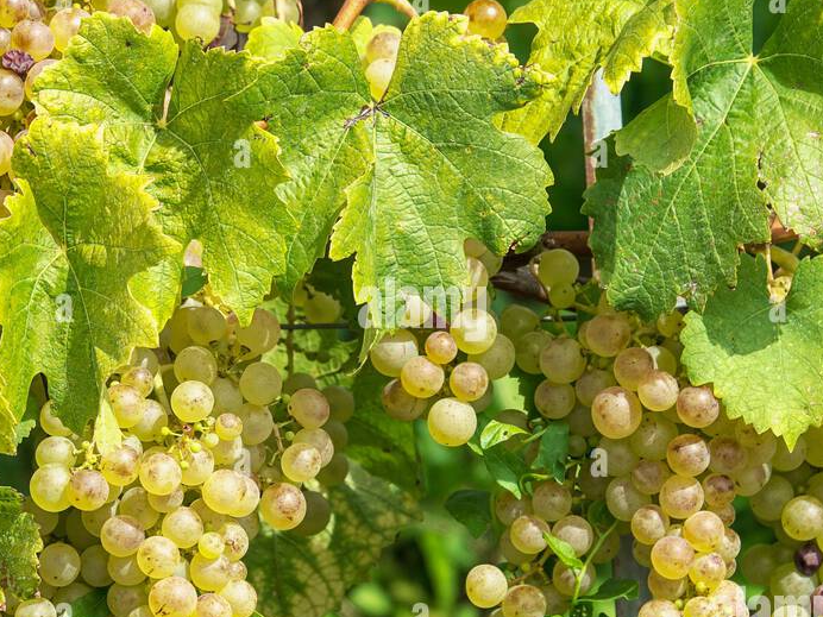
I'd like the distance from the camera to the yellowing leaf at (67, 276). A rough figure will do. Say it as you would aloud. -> Thirty inches
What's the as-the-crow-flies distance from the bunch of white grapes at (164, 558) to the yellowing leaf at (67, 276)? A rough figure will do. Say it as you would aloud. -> Four inches
